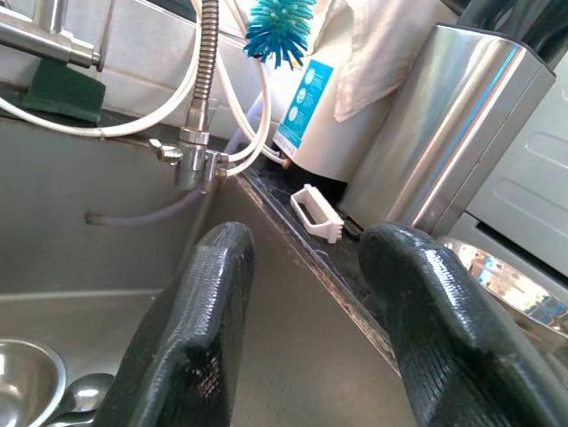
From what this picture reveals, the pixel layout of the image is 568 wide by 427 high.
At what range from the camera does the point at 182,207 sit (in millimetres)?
453

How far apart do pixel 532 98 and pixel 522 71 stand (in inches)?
1.43

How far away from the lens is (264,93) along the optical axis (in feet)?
1.150

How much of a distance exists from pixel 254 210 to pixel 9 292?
0.296 meters

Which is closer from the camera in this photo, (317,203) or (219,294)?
(219,294)

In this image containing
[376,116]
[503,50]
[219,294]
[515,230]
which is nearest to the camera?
[219,294]

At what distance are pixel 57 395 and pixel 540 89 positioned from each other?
1.740 feet

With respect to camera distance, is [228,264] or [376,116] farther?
[376,116]

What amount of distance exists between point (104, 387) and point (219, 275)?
383mm

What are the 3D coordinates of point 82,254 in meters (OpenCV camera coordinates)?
(-0.242, 0.050, 0.422)

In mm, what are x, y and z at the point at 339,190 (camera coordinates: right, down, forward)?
(70, -29, 447)

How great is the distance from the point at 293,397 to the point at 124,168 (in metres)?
0.294

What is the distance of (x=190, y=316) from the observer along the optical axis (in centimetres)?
5.8

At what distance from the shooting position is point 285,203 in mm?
389

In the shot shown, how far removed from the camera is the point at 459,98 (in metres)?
0.335

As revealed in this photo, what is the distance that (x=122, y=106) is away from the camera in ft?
1.361

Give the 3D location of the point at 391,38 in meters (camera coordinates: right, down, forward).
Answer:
(0.115, -0.189, 0.378)

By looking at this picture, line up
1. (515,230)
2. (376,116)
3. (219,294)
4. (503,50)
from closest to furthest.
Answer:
(219,294) → (503,50) → (376,116) → (515,230)

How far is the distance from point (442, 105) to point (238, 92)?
0.251 m

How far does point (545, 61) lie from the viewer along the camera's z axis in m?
0.352

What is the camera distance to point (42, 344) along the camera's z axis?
1.134ft

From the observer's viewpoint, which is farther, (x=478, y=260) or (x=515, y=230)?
(x=515, y=230)

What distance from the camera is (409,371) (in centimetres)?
7.3
